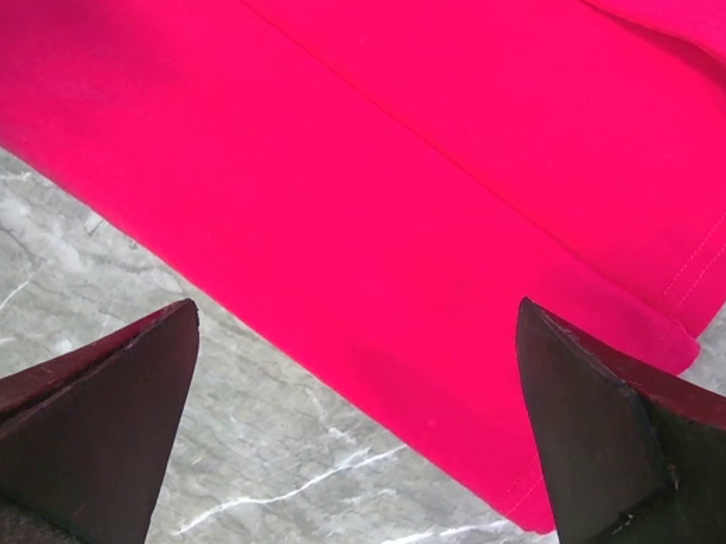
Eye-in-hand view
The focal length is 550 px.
viewer distance to the surface at 202,115: 22.8 centimeters
camera range to the surface at 299,70: 21.9 centimeters
deeper of the surface at 184,151 and the surface at 179,399: the surface at 184,151
Euclidean distance the surface at 184,151 to the surface at 202,115: 1.7 centimeters
depth reading for the surface at 6,217: 25.6 centimeters
sensor-to-surface at 18,162 distance: 25.0 centimeters
range to the surface at 344,349: 23.9 centimeters
